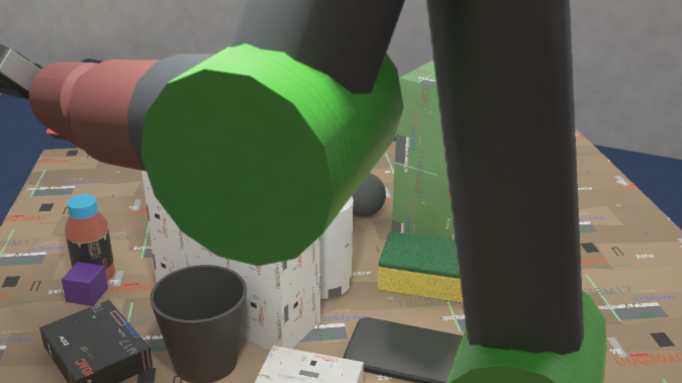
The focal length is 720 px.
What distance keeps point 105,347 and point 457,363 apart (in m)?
0.390

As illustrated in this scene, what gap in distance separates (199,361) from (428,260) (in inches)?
10.58

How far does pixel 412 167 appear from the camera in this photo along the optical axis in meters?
0.825

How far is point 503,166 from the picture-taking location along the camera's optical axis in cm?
33.2

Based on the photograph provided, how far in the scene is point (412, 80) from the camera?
781 millimetres

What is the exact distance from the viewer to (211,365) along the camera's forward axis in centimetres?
64.5

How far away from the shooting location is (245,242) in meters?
0.284

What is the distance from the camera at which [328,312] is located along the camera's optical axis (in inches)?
29.58

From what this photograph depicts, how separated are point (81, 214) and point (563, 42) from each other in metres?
0.579

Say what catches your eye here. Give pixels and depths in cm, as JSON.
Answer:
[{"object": "block", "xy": [85, 284], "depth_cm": 74.0}, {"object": "cup", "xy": [202, 340], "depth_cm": 62.2}]

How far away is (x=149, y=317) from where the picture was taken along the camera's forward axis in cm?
73.9

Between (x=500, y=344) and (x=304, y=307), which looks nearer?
(x=500, y=344)

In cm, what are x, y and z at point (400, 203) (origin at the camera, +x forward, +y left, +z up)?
(85.7, -7.0, -1.4)

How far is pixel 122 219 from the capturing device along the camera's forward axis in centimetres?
91.1

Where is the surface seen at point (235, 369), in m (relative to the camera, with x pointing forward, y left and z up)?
(0.675, 0.098, -0.166)

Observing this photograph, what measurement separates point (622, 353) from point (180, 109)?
579mm

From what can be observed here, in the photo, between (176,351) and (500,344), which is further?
(176,351)
